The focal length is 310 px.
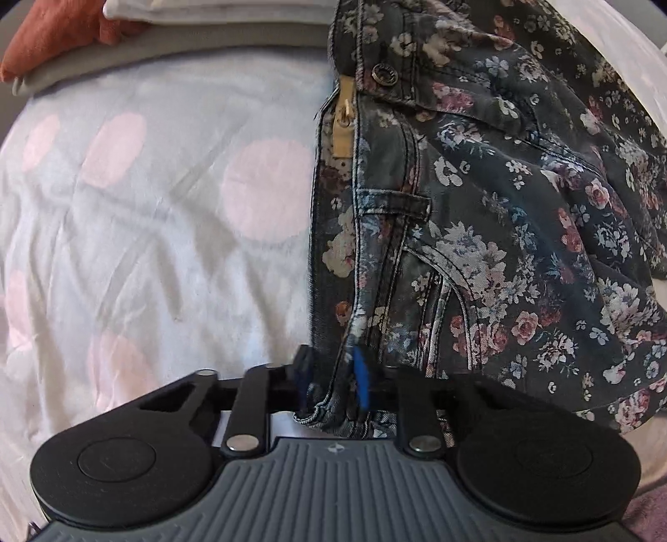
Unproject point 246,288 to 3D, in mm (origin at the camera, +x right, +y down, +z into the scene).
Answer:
(-48, 6, 167)

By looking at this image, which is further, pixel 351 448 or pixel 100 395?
pixel 100 395

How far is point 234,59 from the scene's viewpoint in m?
0.201

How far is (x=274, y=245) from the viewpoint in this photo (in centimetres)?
17.2

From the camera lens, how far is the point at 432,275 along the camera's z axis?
0.164 m

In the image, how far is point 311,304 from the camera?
160 mm

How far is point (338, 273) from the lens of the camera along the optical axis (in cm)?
16.2

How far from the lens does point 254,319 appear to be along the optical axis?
0.536 ft

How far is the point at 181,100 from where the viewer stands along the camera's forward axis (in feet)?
0.637

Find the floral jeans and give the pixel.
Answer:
(480, 250)

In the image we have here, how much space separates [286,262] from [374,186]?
2.48 inches

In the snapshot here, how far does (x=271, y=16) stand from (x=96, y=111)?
0.184m

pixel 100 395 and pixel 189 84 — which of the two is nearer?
pixel 100 395

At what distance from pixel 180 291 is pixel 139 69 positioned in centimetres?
23.6

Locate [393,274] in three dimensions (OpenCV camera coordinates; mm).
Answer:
(31, -2, 162)

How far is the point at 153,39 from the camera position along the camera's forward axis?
0.187 m

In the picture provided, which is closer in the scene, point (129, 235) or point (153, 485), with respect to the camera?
point (153, 485)

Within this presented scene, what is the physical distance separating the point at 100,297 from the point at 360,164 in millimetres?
186
